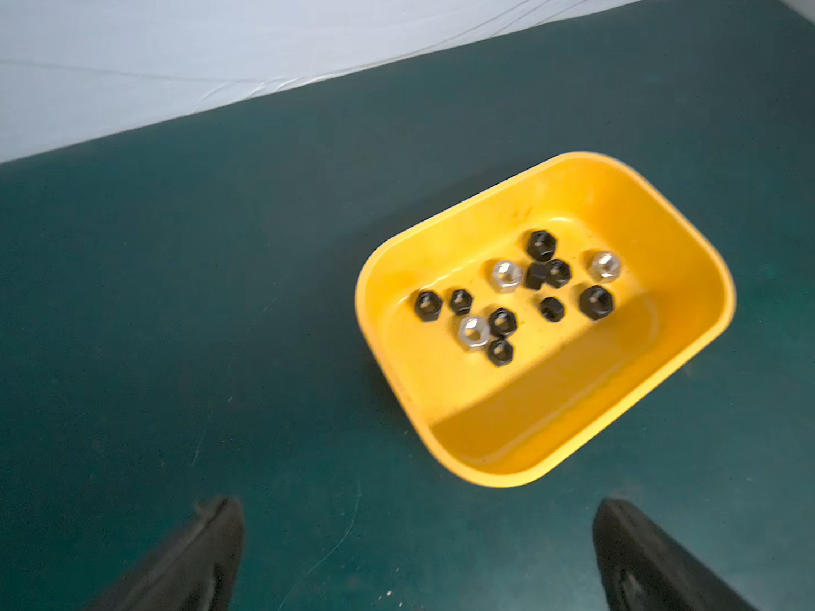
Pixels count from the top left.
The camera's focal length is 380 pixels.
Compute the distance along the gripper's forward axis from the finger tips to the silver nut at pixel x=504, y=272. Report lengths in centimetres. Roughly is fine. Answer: 24 centimetres from the fingertips.
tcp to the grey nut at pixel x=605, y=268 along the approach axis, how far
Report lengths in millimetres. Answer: Approx. 245 millimetres.
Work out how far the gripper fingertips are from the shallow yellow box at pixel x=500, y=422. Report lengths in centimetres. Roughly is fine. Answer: It measures 19 centimetres.
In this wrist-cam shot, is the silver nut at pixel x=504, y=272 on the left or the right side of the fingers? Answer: My answer: right.
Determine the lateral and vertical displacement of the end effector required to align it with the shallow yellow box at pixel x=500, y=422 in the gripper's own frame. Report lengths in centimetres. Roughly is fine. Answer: Move 6 centimetres right and 10 centimetres down.
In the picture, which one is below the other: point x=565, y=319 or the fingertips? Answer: In the picture, the fingertips are below point x=565, y=319.
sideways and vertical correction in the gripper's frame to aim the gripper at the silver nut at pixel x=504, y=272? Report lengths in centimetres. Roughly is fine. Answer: The gripper should go 7 centimetres right and 3 centimetres down.
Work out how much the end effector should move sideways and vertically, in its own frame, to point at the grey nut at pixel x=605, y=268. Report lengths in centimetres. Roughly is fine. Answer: The in-plane displacement from the gripper axis to the grey nut at pixel x=605, y=268 amounts to 16 centimetres right and 3 centimetres down.
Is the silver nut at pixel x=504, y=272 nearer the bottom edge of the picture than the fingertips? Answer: No.
